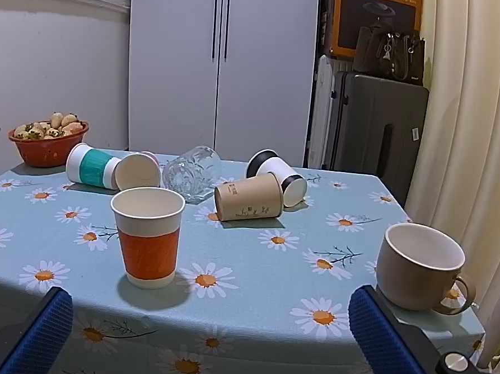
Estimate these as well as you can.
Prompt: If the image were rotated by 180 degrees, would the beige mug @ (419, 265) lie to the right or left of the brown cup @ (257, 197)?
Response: Left.

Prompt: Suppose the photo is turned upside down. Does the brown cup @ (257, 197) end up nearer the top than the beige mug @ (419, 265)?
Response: No.

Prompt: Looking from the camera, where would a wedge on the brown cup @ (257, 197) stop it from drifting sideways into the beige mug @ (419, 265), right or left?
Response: Right.

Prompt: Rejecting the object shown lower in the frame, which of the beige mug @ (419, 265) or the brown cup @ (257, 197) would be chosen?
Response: The brown cup.

